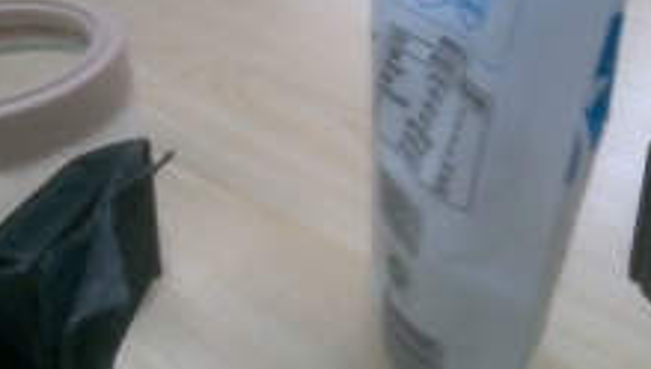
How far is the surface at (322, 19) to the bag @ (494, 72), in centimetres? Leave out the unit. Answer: 30.3
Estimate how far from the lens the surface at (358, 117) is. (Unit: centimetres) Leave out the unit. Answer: 32.4
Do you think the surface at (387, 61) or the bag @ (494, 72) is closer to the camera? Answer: bag @ (494, 72)
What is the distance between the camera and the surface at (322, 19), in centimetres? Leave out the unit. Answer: 41.2
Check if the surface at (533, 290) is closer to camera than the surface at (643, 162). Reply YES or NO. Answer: YES
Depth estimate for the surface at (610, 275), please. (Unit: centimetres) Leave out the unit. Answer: 24.4
